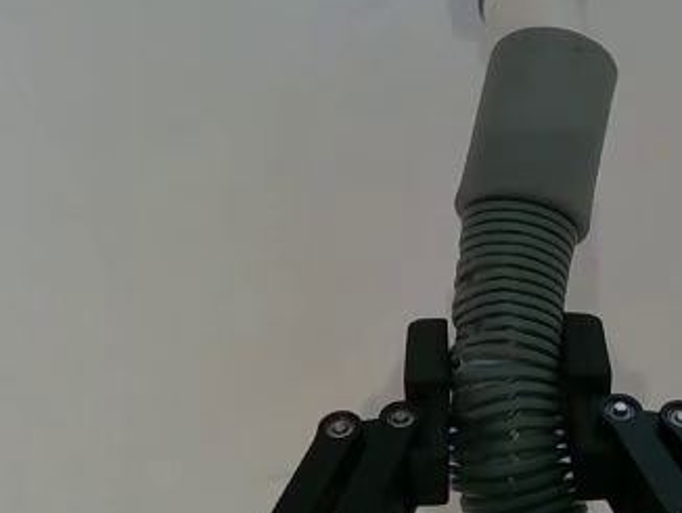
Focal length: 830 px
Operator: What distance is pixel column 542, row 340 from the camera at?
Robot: 159 mm
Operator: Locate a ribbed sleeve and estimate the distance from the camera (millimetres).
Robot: column 530, row 174, 165 mm
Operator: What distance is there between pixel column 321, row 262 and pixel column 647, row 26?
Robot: 177 mm
